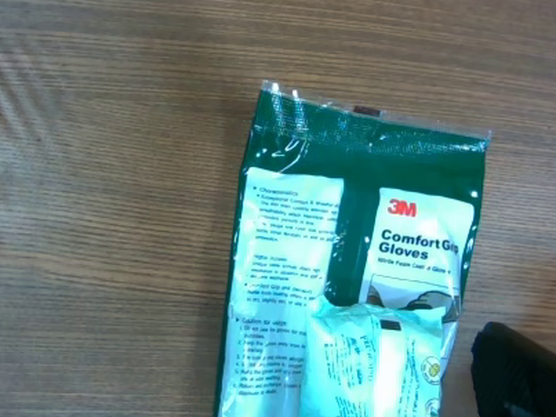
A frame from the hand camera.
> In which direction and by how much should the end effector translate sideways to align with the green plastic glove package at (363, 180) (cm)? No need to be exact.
Right: 6 cm.
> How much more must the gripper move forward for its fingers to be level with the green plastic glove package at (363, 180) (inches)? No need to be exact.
6 in.
